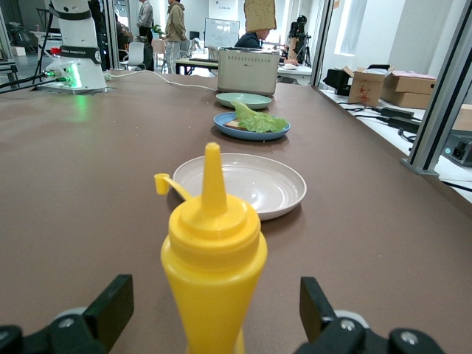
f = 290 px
From the wrist camera's point of view, how high or low is the bottle relative to the gripper's aim? No need to be exact.
Answer: 4cm up
